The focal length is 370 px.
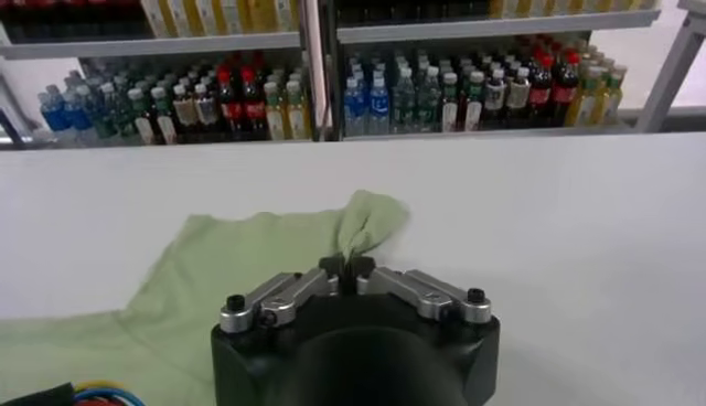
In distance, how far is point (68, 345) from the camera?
0.201m

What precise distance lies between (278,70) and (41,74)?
138.1cm

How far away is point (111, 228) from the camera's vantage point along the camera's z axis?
26.9 centimetres

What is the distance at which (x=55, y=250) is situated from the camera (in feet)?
0.828

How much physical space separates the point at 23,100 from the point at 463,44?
212.9cm

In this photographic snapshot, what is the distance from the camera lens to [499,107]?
1128 millimetres

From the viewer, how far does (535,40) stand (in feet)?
3.944

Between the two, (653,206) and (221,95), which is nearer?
(653,206)

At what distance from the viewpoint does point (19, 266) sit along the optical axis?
9.53 inches

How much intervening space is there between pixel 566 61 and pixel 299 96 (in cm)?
81.1

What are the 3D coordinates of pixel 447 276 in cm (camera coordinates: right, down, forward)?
(5.5, 4.2, 22.3)

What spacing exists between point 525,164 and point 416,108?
893 millimetres

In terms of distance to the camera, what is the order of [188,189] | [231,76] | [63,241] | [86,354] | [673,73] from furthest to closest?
[231,76] → [673,73] → [188,189] → [63,241] → [86,354]

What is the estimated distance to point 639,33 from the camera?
141.6 cm

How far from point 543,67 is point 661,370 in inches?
43.88

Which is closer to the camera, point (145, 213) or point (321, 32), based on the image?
point (145, 213)

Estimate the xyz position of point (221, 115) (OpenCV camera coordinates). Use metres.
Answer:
(-0.443, -0.299, 1.188)

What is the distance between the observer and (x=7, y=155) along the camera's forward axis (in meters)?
0.364

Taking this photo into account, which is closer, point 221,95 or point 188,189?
point 188,189

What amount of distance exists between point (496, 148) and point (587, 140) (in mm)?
88

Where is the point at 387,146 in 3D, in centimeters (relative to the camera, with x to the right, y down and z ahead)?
(2.9, -5.8, 34.7)

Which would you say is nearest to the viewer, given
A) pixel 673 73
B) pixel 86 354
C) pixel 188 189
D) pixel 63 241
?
pixel 86 354

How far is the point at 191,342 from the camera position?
199mm
